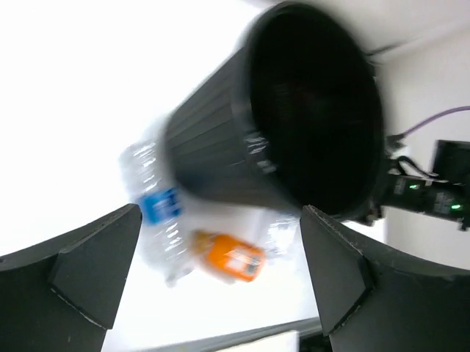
Input: If the image were flipped left-to-right, on which side of the blue-labelled bottle @ 158,209 would the orange bottle @ 231,257 be, left or right?
Output: Left.
Input: In the camera image, does the blue-labelled bottle @ 158,209 fail to be on the gripper's left?
Output: No.
